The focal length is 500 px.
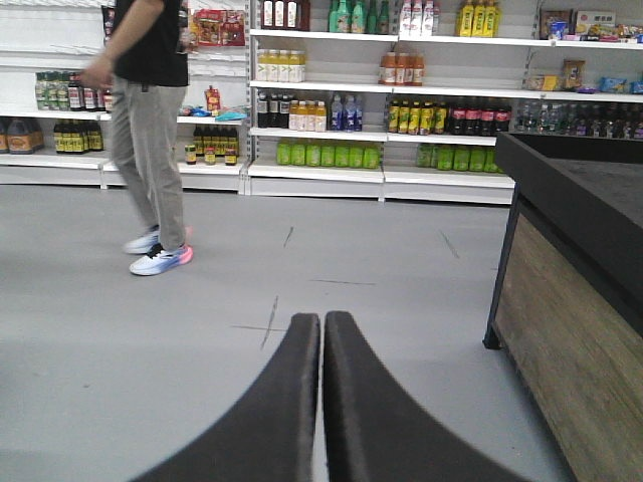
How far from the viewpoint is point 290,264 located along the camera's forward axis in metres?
2.306

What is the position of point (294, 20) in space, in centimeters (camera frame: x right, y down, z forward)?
(-13.8, -122.8, 296.3)

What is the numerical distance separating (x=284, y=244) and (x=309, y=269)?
1.035 feet

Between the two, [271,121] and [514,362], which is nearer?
[514,362]

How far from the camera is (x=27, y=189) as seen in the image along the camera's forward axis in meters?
3.190

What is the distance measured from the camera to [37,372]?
1.535 m

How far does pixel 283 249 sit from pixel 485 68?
6.171ft

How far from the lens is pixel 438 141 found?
3.168 metres

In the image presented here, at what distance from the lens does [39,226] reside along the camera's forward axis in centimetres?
263.3

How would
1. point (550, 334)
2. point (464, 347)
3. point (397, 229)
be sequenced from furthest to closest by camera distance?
point (397, 229) > point (464, 347) > point (550, 334)

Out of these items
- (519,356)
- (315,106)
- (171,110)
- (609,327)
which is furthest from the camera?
(315,106)

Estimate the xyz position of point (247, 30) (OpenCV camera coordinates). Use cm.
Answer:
(-45.5, -127.0, 322.5)

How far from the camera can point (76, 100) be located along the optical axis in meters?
3.226

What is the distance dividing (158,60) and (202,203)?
131.9 centimetres

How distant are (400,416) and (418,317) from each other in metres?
1.900

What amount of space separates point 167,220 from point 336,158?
149.5cm

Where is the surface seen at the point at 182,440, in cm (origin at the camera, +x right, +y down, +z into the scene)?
(-35.1, 55.4, 129.7)

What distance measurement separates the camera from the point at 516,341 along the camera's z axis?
1490 millimetres

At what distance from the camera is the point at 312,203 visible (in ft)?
10.292

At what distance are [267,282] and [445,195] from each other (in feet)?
5.107

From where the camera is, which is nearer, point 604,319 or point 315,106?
point 604,319

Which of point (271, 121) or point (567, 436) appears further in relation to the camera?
point (271, 121)

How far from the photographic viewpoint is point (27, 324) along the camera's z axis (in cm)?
177.3
